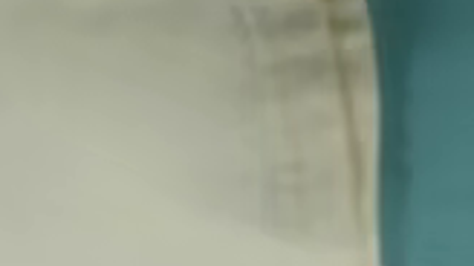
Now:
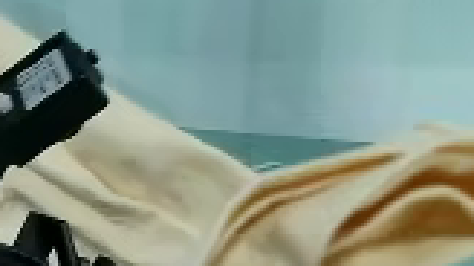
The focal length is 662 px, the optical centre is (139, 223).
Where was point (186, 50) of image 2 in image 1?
out of view
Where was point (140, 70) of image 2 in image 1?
out of view
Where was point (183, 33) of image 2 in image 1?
out of view
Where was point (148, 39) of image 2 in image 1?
out of view
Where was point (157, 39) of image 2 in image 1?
out of view
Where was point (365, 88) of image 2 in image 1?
out of view
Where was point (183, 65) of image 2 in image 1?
out of view
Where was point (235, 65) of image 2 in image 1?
out of view
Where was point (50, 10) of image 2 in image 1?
out of view
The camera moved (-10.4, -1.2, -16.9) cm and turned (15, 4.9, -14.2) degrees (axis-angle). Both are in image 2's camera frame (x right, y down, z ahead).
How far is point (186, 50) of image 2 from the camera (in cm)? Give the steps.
In image 1: out of view, so can't triangulate
Estimated depth ≈ 39.1 cm
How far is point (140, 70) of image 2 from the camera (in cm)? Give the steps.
In image 1: out of view, so can't triangulate
Estimated depth ≈ 40.6 cm
